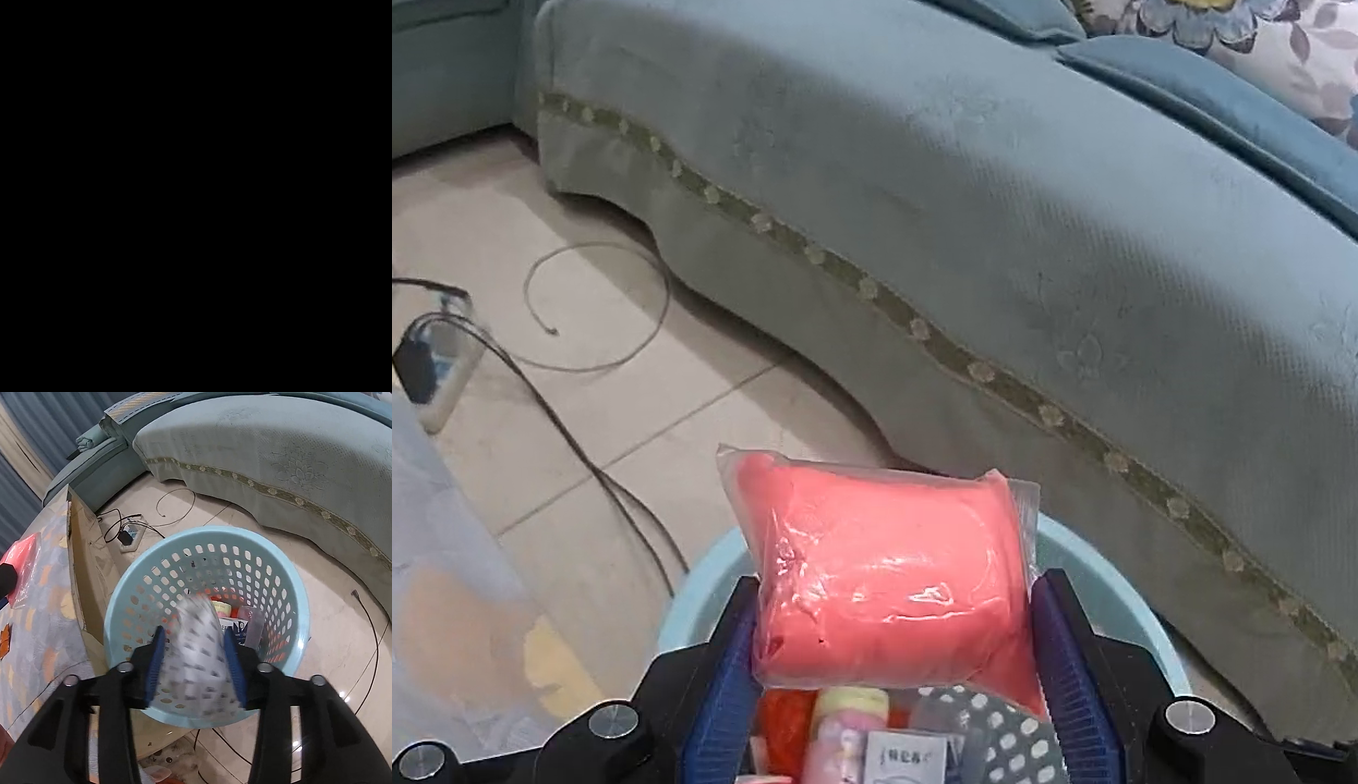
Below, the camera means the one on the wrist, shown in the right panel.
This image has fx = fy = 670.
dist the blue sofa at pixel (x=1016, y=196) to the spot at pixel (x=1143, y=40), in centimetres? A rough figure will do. Close to 52 centimetres.
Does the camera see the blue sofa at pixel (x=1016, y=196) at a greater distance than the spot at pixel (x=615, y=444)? No.
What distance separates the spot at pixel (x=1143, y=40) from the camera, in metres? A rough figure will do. I'd estimate 0.85 metres.
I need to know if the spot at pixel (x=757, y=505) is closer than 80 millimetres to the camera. No.
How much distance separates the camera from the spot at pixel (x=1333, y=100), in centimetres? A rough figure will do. It's 76 centimetres away.
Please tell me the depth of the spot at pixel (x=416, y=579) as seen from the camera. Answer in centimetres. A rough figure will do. Around 18 centimetres.
